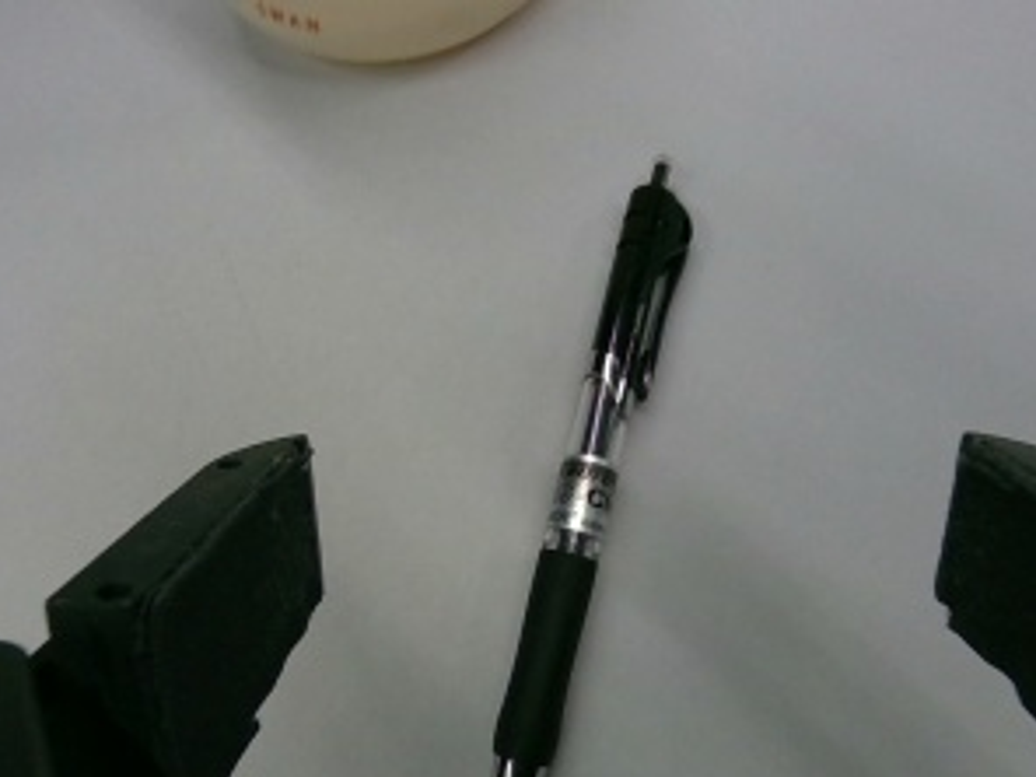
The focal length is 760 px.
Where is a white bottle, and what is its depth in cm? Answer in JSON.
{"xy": [334, 40], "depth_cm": 18.7}
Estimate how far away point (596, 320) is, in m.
0.173
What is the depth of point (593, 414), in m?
0.156
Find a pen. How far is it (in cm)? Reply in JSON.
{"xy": [656, 225], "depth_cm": 16.9}
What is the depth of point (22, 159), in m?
0.202
